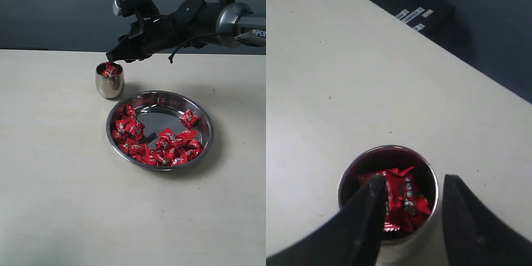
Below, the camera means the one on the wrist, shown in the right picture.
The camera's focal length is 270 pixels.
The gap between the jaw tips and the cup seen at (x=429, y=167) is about 67 mm.
